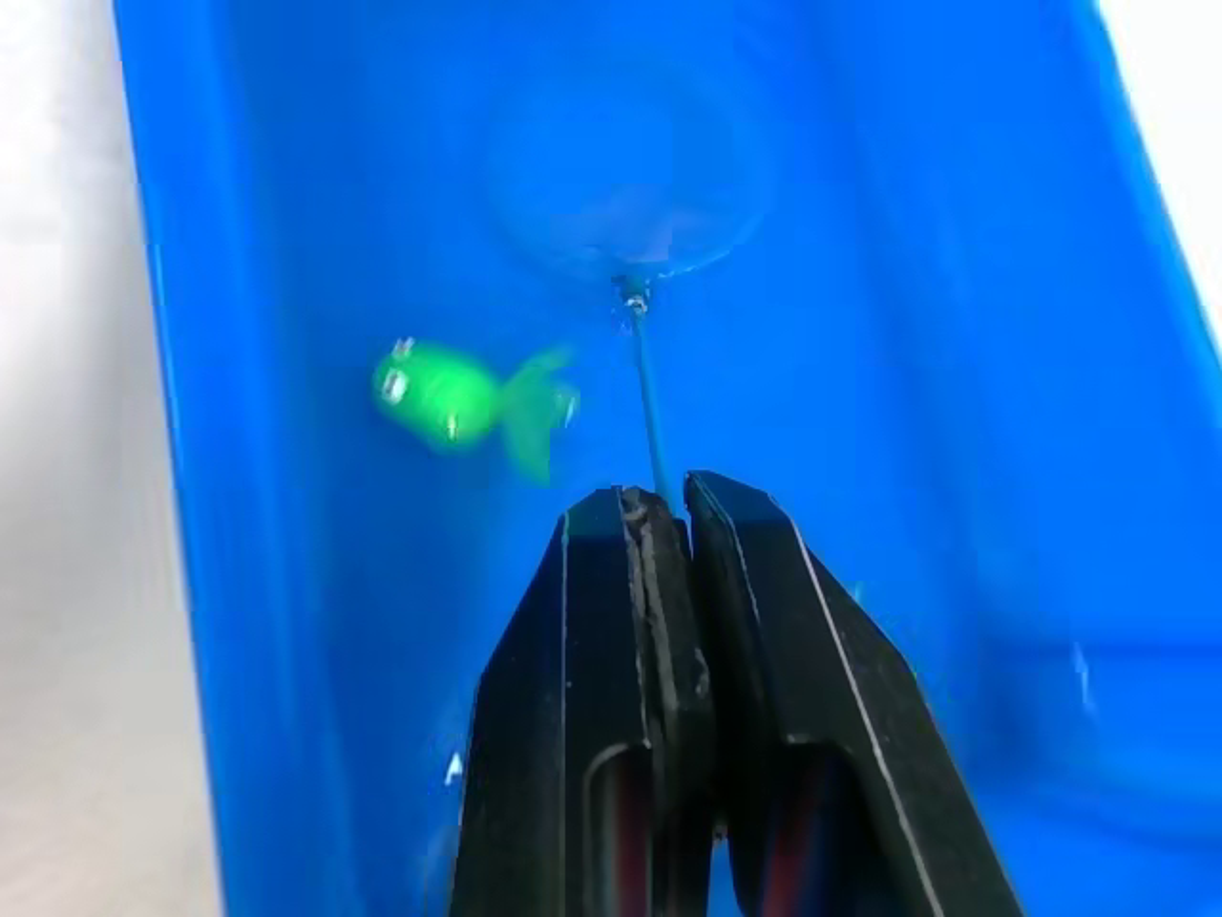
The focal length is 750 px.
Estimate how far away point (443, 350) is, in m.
0.15
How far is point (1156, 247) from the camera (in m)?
0.15
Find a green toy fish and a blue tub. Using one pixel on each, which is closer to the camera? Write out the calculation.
Green toy fish: pixel (440, 392), depth ≈ 13.7 cm
Blue tub: pixel (930, 405), depth ≈ 18.9 cm
Comparison: 13.7 < 18.9
Closer to the camera: green toy fish
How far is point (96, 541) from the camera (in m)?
0.14
